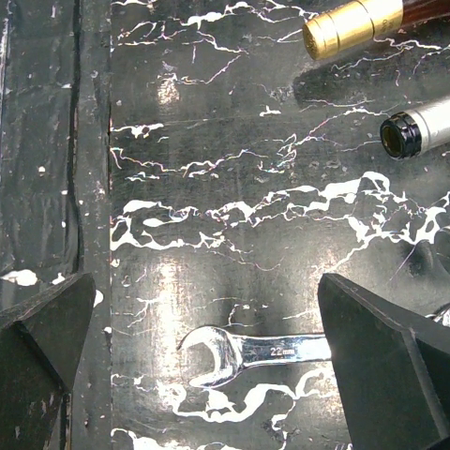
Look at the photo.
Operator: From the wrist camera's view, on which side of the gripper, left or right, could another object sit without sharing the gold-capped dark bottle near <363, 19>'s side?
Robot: left
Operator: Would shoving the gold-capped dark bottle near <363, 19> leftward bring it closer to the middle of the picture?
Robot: yes
